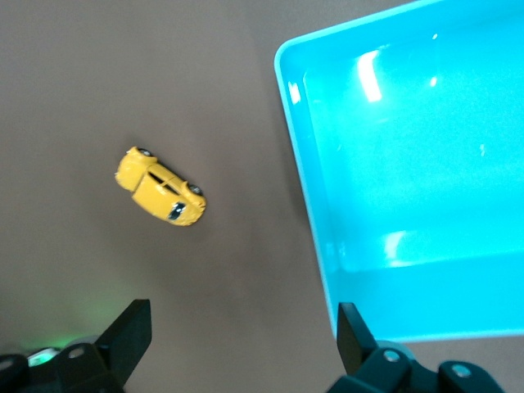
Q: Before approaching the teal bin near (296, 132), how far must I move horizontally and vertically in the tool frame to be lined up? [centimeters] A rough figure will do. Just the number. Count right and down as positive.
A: 3, -11
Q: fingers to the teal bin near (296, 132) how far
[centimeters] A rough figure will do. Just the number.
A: 14
